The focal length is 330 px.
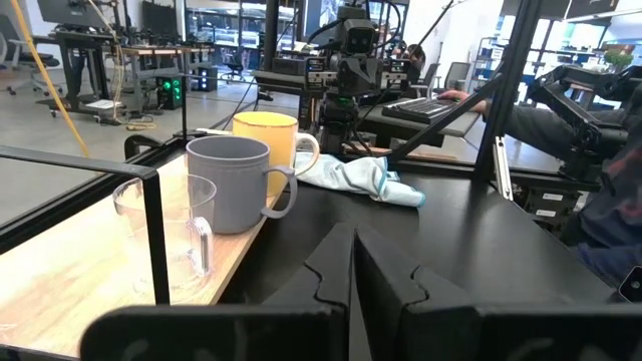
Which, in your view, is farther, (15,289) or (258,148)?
(258,148)

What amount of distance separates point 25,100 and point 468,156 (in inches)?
209.21

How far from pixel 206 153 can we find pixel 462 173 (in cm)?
62.6

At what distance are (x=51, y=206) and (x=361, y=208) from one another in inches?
17.59

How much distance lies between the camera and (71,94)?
11.880 feet

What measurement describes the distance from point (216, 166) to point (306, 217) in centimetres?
21.9

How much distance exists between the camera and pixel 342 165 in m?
0.642

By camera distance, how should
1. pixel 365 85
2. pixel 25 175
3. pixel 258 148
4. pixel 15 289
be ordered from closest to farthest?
pixel 15 289
pixel 258 148
pixel 365 85
pixel 25 175

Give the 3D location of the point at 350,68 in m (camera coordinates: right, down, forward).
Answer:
(0.044, -0.188, 0.530)

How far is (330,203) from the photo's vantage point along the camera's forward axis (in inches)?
22.08

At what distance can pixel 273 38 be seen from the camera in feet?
4.088

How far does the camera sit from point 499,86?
70.6 cm

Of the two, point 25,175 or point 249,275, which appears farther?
point 25,175

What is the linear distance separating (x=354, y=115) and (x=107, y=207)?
0.508 metres

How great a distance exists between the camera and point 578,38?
10.390ft

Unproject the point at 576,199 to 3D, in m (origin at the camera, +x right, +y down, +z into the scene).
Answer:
(0.613, 0.037, 0.779)

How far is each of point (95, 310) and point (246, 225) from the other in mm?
151

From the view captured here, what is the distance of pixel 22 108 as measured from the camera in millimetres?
3827

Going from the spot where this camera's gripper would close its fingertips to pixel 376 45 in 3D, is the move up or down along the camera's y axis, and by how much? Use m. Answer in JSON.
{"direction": "up", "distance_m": 0.263}

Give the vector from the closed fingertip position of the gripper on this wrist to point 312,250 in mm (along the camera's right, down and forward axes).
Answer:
(-24, 68, 316)

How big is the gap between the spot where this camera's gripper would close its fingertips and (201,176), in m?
0.215

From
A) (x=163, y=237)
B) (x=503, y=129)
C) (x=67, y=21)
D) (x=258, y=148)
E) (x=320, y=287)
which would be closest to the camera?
(x=320, y=287)

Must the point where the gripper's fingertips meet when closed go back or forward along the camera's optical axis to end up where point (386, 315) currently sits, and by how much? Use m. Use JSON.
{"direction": "back", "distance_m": 0.039}

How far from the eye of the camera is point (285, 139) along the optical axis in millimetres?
424

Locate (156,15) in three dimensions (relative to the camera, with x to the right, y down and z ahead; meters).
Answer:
(-1.945, -1.966, 3.755)

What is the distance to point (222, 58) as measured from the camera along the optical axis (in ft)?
14.431

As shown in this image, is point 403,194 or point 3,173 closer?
point 403,194
